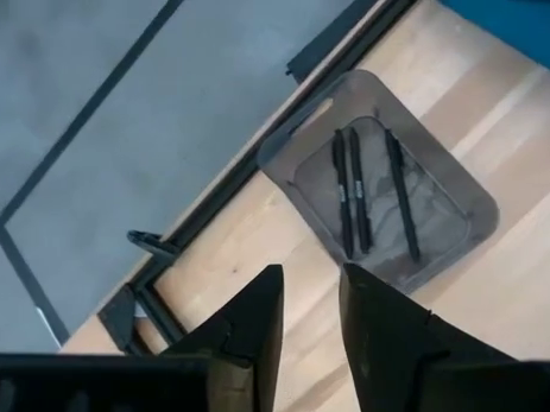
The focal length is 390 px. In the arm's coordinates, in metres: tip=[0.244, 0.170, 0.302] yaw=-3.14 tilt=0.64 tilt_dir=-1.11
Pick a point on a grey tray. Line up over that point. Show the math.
Grey tray: pixel (450, 189)
Where the gripper would land: (380, 297)
Gap right in the image ≈ 0.075 m
Gap up in the image ≈ 0.104 m
Image right, in the arm's axes = (cos(yaw), sin(yaw)) = (cos(-3.14), sin(-3.14)) = (-1.000, -0.002)
Image up, in the arm's axes = (-sin(yaw), cos(yaw)) = (0.002, -1.000)
Move = gap right × image right + gap up × image up = 0.075 × (-1.000, -0.002) + 0.104 × (0.002, -1.000) = (-0.075, -0.104) m
Goal = tip + move = (0.244, 0.170) + (-0.075, -0.104) = (0.169, 0.066) m
Length of the move = √((-0.075)² + (-0.104)²) = 0.128 m
Lined up before the move (within 0.02 m)? 0.128 ≥ 0.02, so no
